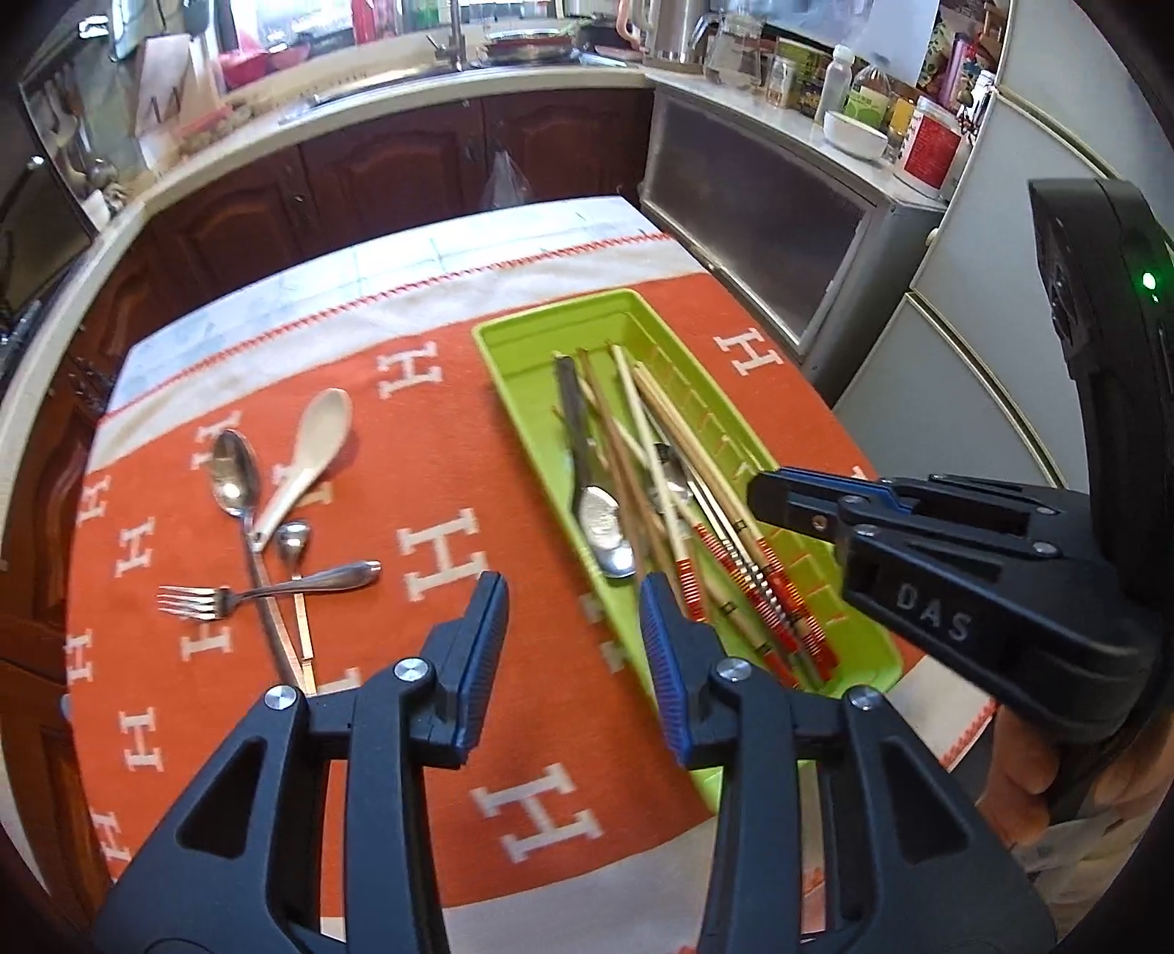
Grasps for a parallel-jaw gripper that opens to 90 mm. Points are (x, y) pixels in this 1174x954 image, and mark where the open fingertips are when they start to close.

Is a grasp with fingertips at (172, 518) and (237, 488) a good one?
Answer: No

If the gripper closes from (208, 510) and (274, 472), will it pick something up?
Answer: Yes

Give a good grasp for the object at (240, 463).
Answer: [[209, 507], [272, 471]]

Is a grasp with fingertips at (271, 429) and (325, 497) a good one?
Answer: No

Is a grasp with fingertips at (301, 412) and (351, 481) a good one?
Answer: Yes

